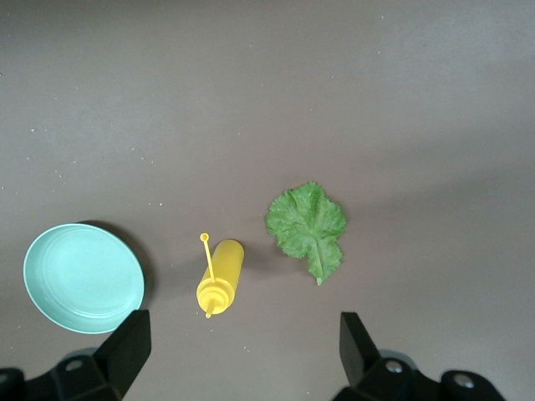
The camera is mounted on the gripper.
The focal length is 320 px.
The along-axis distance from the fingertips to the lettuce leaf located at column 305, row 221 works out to 35 cm.
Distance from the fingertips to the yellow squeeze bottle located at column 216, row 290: 24 cm.
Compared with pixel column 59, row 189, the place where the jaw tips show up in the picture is lower.
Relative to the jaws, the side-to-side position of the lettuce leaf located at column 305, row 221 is 7 cm to the right.
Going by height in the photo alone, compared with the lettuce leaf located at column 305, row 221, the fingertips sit lower.
